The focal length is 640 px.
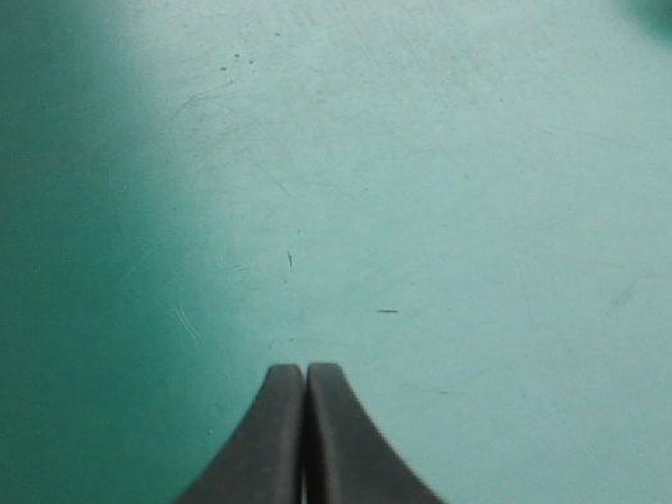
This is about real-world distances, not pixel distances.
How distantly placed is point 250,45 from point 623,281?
0.237 m

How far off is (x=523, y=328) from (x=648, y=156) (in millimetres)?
120

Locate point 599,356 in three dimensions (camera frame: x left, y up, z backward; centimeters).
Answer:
(-10.5, -4.2, -26.4)

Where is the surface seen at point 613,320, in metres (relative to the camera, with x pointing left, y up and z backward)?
(-0.114, -0.028, -0.273)

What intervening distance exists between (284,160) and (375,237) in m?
0.066

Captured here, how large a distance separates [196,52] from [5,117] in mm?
112

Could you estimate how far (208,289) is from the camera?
282 millimetres

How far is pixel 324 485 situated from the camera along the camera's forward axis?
0.262ft

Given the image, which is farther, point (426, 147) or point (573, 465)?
point (426, 147)

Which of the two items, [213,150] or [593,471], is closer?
[593,471]

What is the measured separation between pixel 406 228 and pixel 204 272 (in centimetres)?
9.6

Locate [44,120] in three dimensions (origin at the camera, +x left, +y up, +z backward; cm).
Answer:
(15.8, 7.2, -34.0)

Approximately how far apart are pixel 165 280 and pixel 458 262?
132 millimetres

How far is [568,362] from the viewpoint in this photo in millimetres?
262

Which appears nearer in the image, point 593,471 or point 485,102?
point 593,471

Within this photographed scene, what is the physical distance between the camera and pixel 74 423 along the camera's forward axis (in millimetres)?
249

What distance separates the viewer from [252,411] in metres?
0.097

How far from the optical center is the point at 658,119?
13.27 inches

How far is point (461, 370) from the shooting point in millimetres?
261

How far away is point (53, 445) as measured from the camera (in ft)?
0.800

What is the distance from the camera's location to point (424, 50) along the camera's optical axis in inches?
14.55
